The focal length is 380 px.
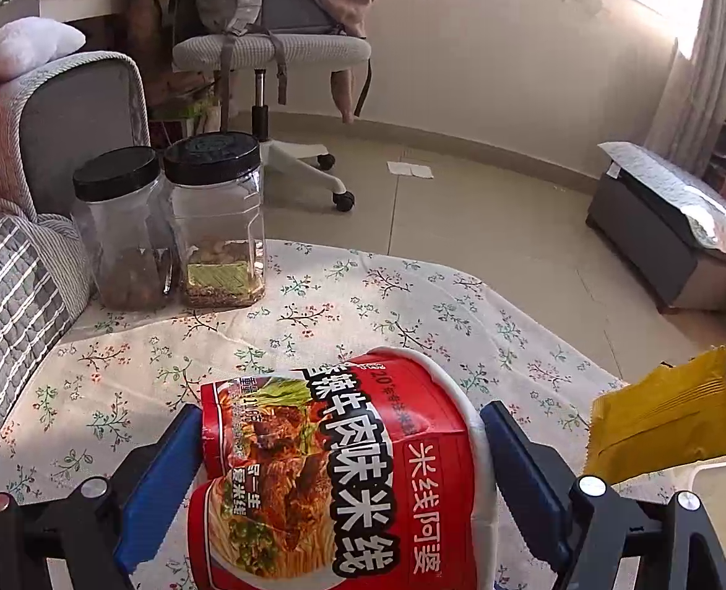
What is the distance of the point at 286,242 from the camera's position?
1.580 feet

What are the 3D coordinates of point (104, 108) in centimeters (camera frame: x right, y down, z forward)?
(-29.8, -22.4, 33.3)

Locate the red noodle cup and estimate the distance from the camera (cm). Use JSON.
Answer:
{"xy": [339, 493], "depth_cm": 8.8}

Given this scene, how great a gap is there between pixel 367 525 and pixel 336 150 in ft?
5.084

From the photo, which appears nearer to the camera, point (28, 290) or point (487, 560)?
point (487, 560)

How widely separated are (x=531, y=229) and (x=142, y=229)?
1.182 metres

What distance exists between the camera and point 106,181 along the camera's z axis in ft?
0.884

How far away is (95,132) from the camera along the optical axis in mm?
331

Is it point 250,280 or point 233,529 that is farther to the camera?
point 250,280

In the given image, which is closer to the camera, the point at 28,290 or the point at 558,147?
the point at 28,290

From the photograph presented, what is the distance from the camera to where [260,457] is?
95 mm

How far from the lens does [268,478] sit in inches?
3.57

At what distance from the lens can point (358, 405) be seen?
107mm

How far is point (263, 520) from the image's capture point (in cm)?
8.4

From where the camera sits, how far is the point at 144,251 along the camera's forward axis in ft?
1.073

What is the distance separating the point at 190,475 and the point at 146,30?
3.745 feet

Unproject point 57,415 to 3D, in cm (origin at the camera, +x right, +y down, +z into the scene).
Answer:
(-27.2, 10.6, 24.7)

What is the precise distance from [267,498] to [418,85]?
1721 mm
